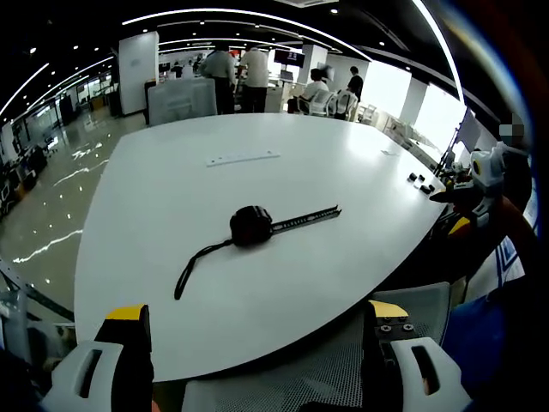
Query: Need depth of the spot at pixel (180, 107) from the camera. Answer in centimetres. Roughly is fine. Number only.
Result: 94
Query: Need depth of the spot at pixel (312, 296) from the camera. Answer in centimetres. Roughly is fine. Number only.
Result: 33
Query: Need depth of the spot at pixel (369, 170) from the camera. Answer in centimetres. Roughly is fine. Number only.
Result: 73
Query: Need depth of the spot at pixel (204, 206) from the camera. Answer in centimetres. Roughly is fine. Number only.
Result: 45
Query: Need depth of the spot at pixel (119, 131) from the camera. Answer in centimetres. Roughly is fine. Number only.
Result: 275
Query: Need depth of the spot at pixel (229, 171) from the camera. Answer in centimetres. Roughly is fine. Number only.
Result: 57
